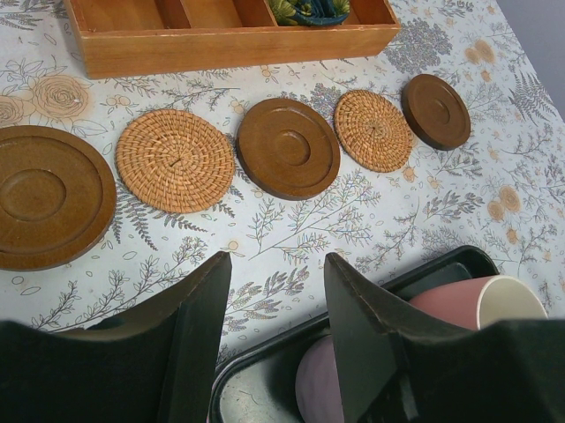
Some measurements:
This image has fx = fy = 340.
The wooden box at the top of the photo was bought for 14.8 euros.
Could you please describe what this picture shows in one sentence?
A black two-fingered gripper is above a white botanical-patterned surface with a row of round brown wooden and woven pieces, a wooden box at the top and a dark tray holding pinkish items at the bottom.
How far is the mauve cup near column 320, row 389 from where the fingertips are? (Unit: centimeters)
14.1
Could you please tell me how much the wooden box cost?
The wooden box cost 14.8 euros.
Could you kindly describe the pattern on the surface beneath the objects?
It has a pattern of grey leafy sprigs and line-drawn plants with some tan flowers on a white background.
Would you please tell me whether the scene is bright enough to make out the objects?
Yes, the lighting is bright enough to make out the objects clearly.
